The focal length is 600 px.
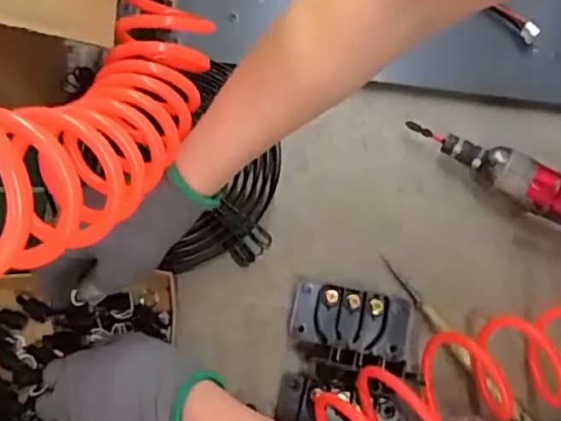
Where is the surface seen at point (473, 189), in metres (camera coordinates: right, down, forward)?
(0.177, -0.019, 0.552)

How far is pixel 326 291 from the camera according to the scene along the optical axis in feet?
1.636

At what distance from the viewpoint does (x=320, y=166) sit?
558 mm

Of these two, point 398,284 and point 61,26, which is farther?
point 398,284

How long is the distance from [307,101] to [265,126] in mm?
31

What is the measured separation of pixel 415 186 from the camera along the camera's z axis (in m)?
0.551

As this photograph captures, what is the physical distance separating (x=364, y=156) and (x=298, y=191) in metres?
0.071

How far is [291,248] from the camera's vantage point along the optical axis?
0.532 metres

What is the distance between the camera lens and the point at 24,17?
379 millimetres

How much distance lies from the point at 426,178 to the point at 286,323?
185mm

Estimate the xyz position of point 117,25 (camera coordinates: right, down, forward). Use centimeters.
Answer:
(-11.2, -12.6, 40.8)

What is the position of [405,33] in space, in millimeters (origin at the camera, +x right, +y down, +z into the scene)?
(73, -104, 352)

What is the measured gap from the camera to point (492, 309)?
51.6 centimetres

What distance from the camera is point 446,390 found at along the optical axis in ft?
1.647

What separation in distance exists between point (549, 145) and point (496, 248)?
0.387 ft

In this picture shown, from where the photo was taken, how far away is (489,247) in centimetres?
53.7

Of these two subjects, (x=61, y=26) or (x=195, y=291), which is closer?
(x=61, y=26)

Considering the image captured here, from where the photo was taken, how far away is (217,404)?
0.364m

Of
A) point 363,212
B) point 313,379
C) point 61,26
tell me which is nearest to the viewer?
point 61,26

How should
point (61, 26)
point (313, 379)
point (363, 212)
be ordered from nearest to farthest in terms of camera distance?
point (61, 26) < point (313, 379) < point (363, 212)

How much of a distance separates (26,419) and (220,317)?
0.554ft

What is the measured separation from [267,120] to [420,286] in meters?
0.227
